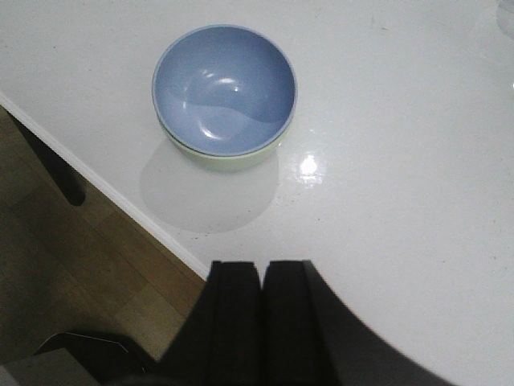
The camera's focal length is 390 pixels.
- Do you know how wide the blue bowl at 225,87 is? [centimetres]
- About 13.8 centimetres, judging by the image.
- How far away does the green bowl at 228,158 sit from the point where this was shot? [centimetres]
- The depth is 34.5 centimetres.
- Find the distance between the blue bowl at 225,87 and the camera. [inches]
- About 16.8 inches from the camera.
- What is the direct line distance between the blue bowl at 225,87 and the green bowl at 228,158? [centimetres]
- roughly 11.5 centimetres
